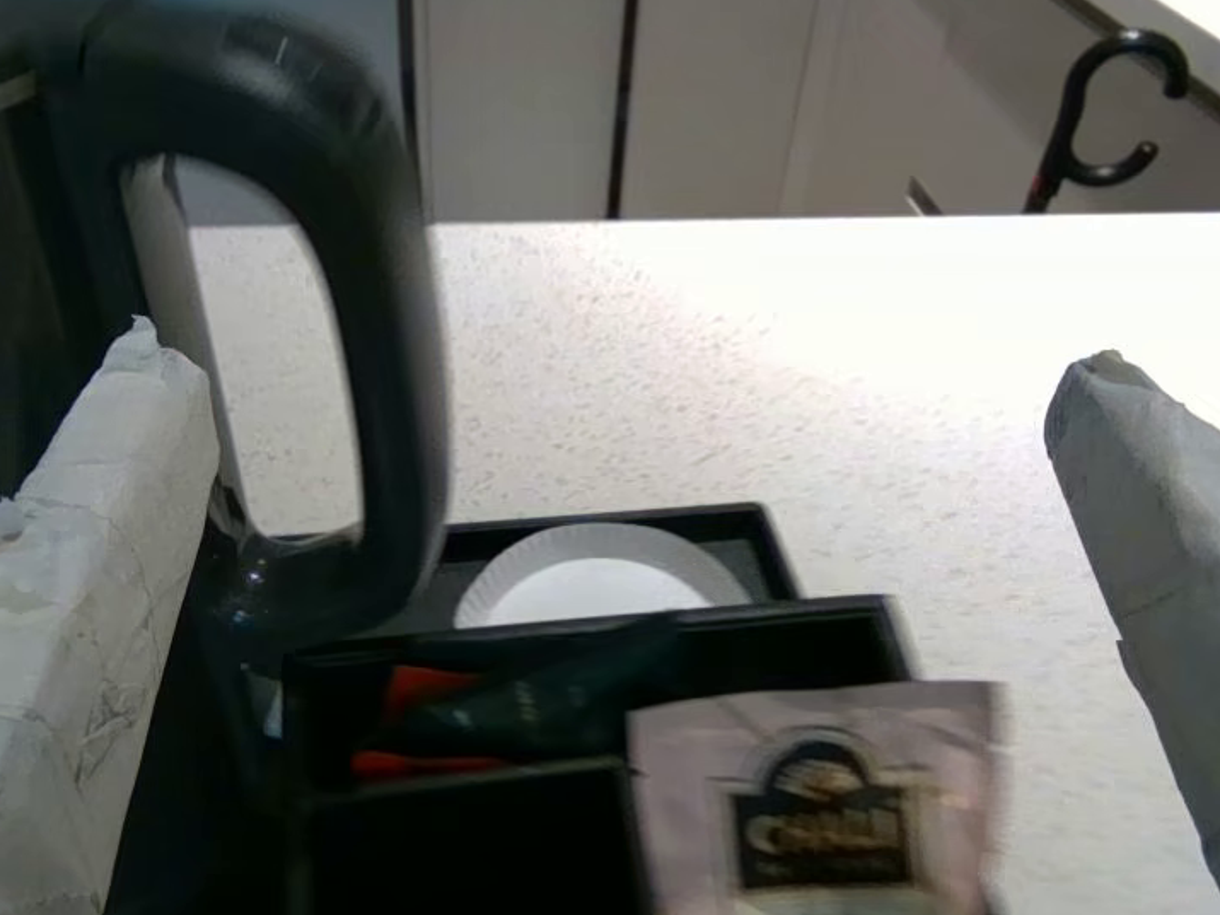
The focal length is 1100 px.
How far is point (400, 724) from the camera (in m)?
0.269
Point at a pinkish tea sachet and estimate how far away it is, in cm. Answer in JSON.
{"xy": [814, 854], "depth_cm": 25.9}
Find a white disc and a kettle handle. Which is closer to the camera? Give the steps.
White disc: at (591, 582), depth: about 40.8 cm
Kettle handle: at (377, 361), depth: about 21.5 cm
Compare the depths: 21.5 < 40.8
Answer: kettle handle
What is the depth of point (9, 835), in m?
0.070
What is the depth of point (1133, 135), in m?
1.038
